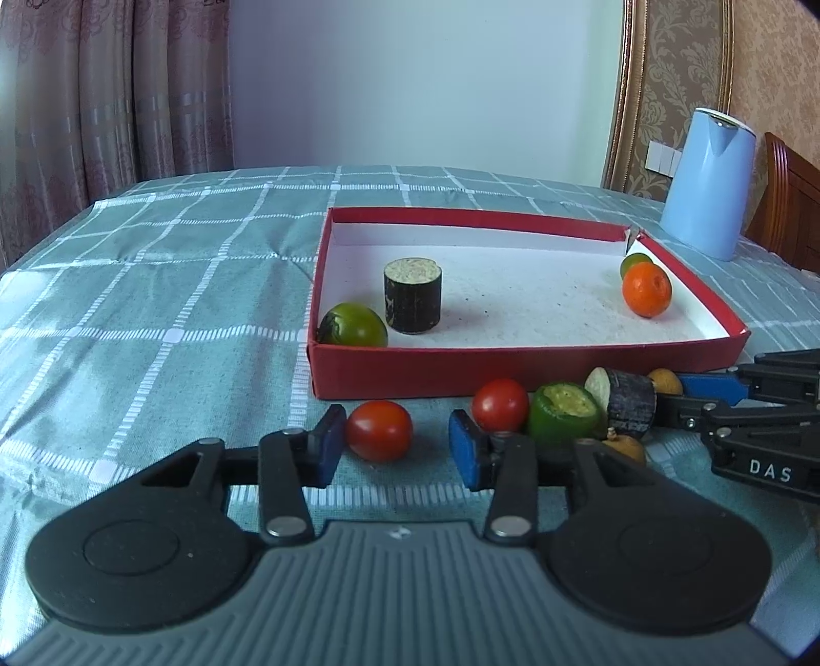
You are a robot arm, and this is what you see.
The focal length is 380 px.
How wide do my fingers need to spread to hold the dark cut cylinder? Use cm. Around 3.3 cm.
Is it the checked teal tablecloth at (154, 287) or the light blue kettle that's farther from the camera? The light blue kettle.
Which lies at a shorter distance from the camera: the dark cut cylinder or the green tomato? The green tomato.
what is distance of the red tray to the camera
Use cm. Around 17.7 cm.
